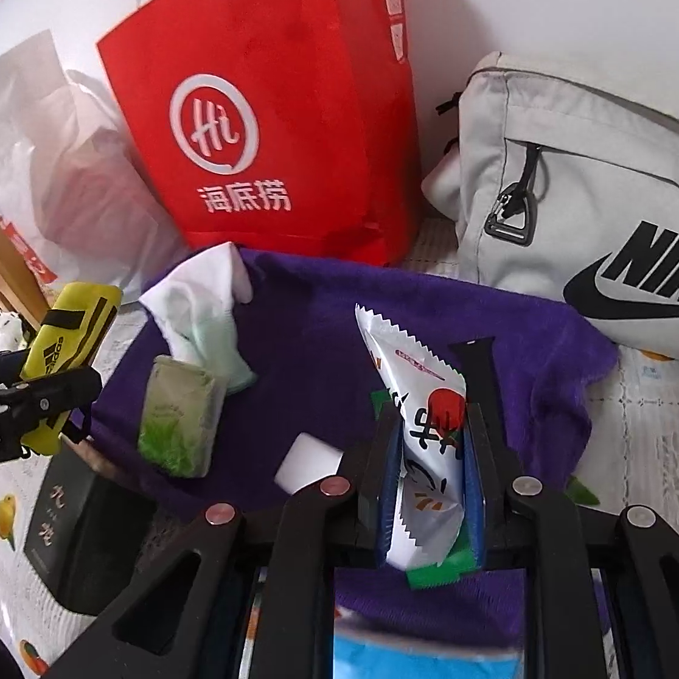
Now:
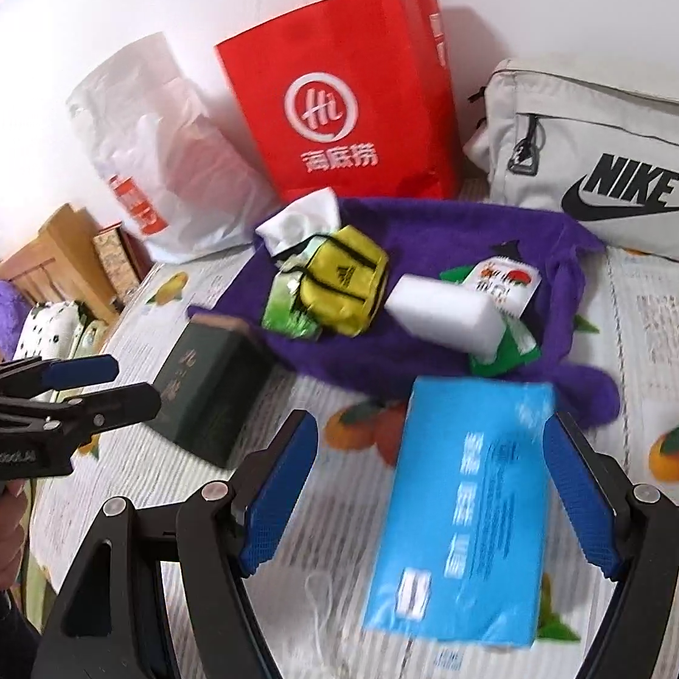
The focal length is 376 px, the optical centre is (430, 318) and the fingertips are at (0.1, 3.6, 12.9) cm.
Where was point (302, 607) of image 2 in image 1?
out of view
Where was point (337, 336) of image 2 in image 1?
[229, 472]
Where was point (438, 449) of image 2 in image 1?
out of view
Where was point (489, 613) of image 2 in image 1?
out of view
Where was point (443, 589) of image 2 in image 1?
out of view
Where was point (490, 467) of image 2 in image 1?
out of view
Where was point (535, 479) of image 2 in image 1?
out of view
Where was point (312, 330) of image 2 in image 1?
[194, 464]
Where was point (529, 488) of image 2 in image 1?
out of view
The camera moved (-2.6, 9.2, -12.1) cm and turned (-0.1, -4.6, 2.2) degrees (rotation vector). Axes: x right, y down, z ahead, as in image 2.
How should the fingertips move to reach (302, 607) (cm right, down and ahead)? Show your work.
In image 1: out of view, so can't triangulate
Estimated depth ≈ 19.1 cm
Right of the camera ≈ -8.9 cm
Down from the camera ≈ 20.0 cm
Offset = (right, down, depth) − fingertips = (-8.9, 20.0, 19.1) − (0.1, 3.6, 12.9) = (-9.0, 16.4, 6.2) cm
Between the fingers? no
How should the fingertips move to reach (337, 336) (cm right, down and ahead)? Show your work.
In image 1: (229, 472)
Lens distortion: too large to triangulate
Estimated depth ≈ 33.1 cm
Right of the camera ≈ -8.4 cm
Down from the camera ≈ 1.6 cm
Offset = (right, down, depth) − fingertips = (-8.4, 1.6, 33.1) − (0.1, 3.6, 12.9) = (-8.5, -2.0, 20.2) cm
Between the fingers? no
